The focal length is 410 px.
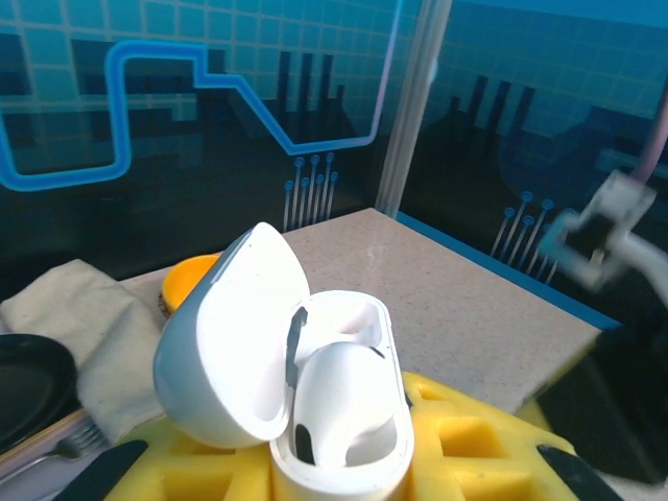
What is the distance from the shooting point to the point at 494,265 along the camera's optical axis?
2.537ft

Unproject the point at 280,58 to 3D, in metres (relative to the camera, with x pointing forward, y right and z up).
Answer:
(0.575, -0.076, 0.272)

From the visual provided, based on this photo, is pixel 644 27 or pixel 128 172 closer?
pixel 128 172

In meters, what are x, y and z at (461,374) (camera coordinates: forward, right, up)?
(0.492, 0.155, -0.151)

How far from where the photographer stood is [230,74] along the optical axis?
53.2cm

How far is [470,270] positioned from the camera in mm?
715

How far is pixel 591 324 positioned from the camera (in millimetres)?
652

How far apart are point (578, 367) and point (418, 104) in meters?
0.700

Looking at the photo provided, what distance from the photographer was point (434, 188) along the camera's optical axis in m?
0.842

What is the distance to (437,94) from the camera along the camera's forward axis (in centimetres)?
77.9

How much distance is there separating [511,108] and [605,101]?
0.457 feet

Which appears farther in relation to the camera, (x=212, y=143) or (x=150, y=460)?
(x=212, y=143)

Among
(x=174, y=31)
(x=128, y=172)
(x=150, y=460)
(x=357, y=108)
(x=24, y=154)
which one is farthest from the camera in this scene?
(x=357, y=108)

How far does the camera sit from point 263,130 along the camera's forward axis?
61.1cm

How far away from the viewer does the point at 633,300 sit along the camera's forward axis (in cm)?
63.8

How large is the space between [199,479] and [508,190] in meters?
0.769

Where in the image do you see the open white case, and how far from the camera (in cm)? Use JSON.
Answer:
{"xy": [235, 343], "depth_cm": 6.1}

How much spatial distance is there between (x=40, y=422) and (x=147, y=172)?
29.8 cm
